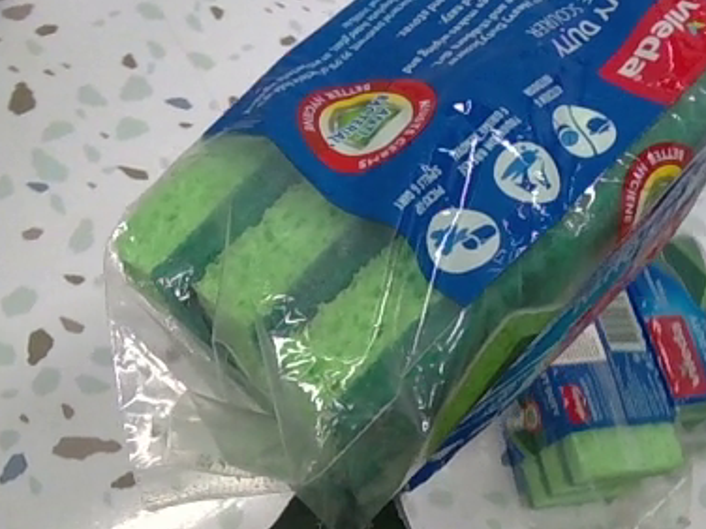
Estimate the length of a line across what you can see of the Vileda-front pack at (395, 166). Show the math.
True size ≈ 7.0 cm
Edge pixels: (285, 56), (565, 336)
Size in the image = √((565 - 285)² + (336 - 56)²) = 396 px
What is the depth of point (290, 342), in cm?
10.5
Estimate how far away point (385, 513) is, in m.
0.113
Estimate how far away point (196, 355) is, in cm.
11.3
